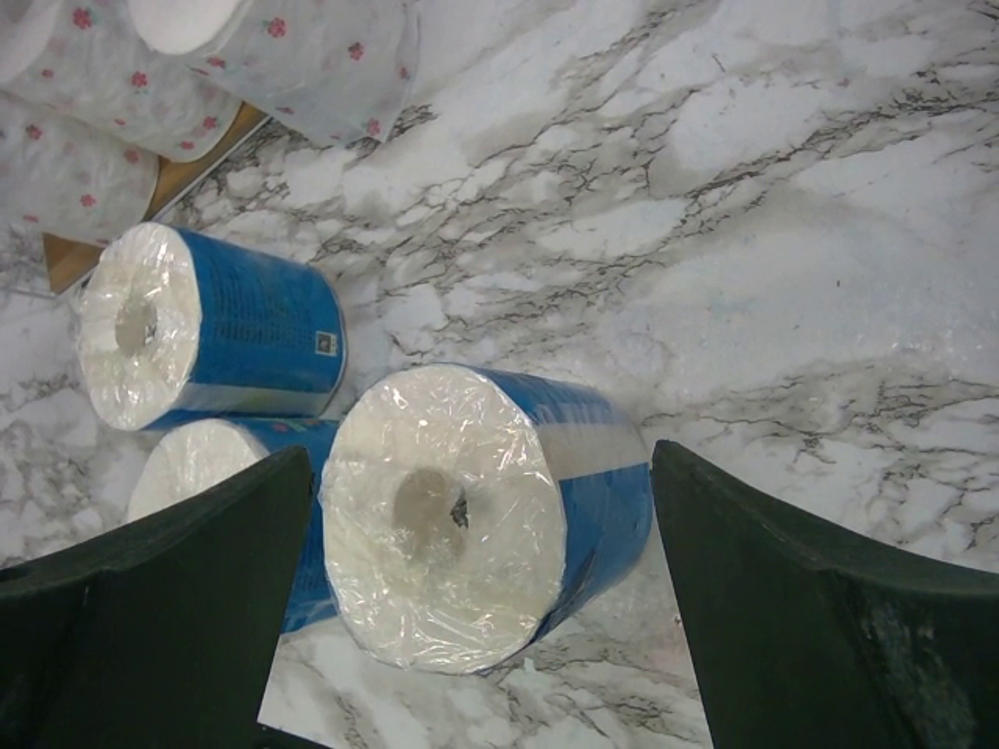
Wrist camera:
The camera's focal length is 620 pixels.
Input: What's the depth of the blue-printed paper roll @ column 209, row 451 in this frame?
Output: 27.9 centimetres
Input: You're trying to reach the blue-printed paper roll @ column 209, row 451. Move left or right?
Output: left
